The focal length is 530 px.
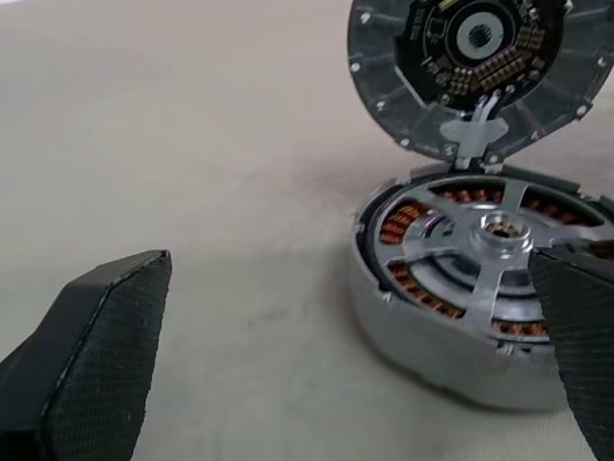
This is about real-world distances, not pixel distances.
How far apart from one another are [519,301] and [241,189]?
0.429ft

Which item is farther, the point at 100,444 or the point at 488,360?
the point at 488,360

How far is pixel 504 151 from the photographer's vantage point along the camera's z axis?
189mm

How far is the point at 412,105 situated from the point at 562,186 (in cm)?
5.7

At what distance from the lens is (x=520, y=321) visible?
138 millimetres

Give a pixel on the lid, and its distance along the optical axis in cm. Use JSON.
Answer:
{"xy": [482, 22], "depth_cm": 16.9}

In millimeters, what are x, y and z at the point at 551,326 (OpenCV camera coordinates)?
(44, 17, 96)

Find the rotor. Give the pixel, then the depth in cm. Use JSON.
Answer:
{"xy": [493, 247], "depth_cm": 16.2}

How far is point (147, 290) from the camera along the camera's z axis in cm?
9.0

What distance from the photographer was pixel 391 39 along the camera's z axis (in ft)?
0.566

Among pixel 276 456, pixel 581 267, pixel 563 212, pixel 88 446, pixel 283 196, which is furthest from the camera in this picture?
pixel 283 196

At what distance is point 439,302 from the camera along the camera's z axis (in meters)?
0.149

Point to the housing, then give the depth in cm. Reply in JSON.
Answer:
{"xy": [453, 360], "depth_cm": 14.2}

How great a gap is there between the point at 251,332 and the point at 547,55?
13.0 centimetres

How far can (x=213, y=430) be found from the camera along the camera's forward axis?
13.9 centimetres

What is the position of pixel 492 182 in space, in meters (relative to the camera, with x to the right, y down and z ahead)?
(0.064, -0.017, 0.184)

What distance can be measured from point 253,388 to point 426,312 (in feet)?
0.173

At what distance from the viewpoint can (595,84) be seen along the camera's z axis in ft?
0.557

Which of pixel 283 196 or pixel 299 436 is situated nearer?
pixel 299 436

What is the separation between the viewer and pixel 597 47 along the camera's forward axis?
0.534 feet
